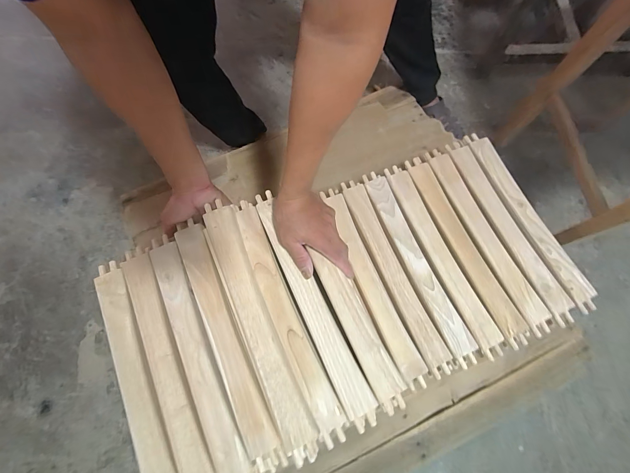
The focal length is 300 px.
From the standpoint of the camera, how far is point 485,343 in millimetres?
525

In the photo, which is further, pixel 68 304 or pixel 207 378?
pixel 68 304

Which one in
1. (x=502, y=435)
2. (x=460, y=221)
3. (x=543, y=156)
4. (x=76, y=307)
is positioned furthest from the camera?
(x=543, y=156)

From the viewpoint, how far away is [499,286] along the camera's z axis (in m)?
0.552

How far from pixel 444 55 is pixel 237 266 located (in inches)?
43.50

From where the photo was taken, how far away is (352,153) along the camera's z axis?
0.855 m

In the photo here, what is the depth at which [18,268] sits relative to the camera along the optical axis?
0.886m

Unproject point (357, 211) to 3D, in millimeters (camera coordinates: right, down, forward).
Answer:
(87, -51, 608)

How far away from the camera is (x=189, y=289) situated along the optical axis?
496 mm

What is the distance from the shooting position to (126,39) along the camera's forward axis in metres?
0.332

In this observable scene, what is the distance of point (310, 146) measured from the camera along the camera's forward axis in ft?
1.274

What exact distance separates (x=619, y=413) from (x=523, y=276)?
0.510 metres

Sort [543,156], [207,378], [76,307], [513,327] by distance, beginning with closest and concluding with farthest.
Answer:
[207,378]
[513,327]
[76,307]
[543,156]

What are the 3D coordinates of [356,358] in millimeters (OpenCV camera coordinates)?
(63, 185, 452)

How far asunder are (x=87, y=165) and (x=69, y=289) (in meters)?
0.405

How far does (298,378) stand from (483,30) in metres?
1.326

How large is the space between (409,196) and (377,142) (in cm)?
28.8

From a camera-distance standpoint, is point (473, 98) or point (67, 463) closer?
point (67, 463)

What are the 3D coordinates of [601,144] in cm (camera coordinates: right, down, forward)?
(95.0, -30.4, 98.8)

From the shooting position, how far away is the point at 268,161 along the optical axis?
0.840 metres

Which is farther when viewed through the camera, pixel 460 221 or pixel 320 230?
pixel 460 221

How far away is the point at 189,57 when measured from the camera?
525 millimetres

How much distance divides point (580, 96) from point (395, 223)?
0.981m
